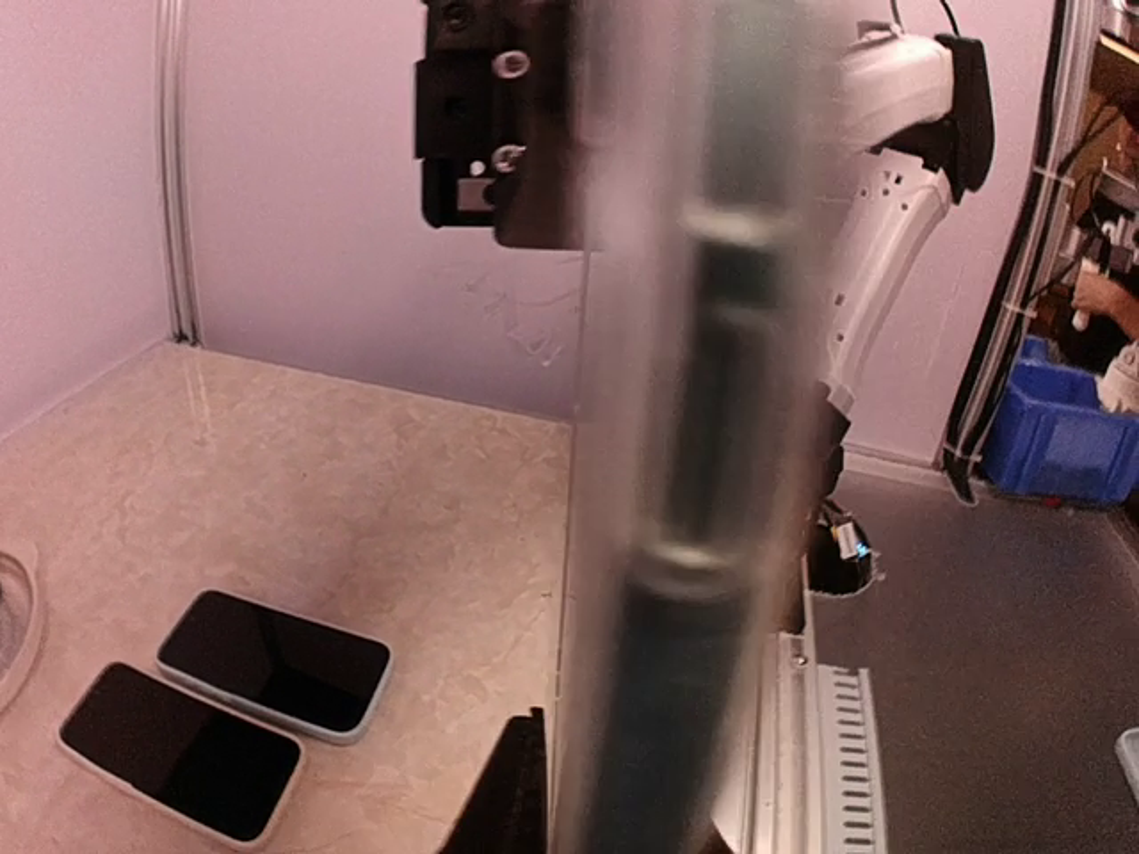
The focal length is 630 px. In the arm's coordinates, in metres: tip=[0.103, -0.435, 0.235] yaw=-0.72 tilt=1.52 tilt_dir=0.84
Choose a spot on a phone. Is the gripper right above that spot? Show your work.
Phone: pixel (303, 675)
Where the gripper would land: below the image
Gap right in the image ≈ -0.136 m
Gap up in the image ≈ 0.163 m
Image right, in the arm's axes = (cos(yaw), sin(yaw)) = (cos(-0.72), sin(-0.72)) = (0.752, -0.659)
Image up, in the arm's axes = (-sin(yaw), cos(yaw)) = (0.659, 0.752)
Move = gap right · image right + gap up · image up = -0.136 · (0.752, -0.659) + 0.163 · (0.659, 0.752) = (0.005, 0.212) m
Goal = tip + move = (0.103, -0.435) + (0.005, 0.212) = (0.108, -0.223) m
Distance to move = √(0.005² + 0.212²) = 0.212 m
Lined up (within 0.02 m)? 0.212 ≥ 0.02, so no
